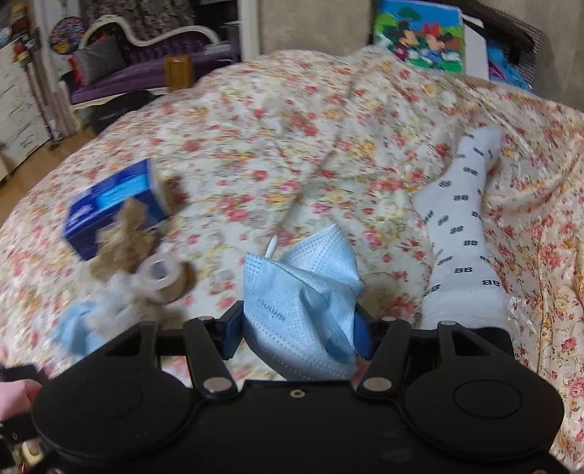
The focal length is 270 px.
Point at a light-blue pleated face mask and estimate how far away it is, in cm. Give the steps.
Position in the image: (299, 298)
Endpoints: (243, 301), (355, 303)
Size in pixels = √((355 - 243)² + (303 - 301)²) = 112 px
True size ≈ 5.1 cm
Depth = focal length × true size / size in pixels = 270 × 5.1 / 112 = 12.3 cm
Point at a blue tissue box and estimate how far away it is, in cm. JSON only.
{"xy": [94, 209], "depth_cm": 27.1}
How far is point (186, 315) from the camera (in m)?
0.237
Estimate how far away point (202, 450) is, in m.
0.036
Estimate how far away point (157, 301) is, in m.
0.235
